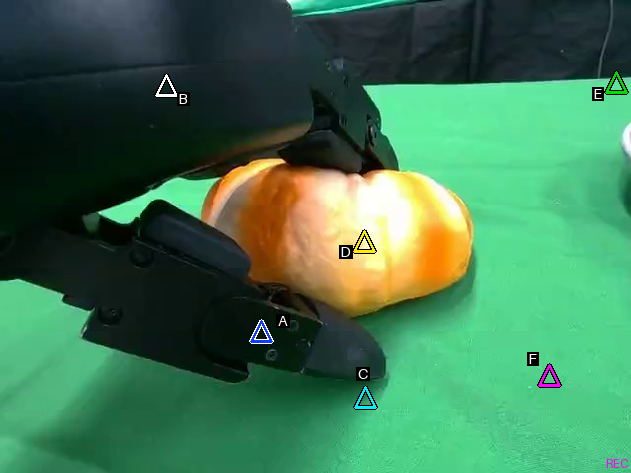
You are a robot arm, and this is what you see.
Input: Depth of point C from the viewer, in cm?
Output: 11.5
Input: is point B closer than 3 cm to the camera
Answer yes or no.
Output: no
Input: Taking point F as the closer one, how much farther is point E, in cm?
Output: 26.1
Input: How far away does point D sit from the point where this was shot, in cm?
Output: 12.3
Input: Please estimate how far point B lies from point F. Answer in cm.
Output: 12.1
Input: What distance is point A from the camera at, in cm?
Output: 9.0
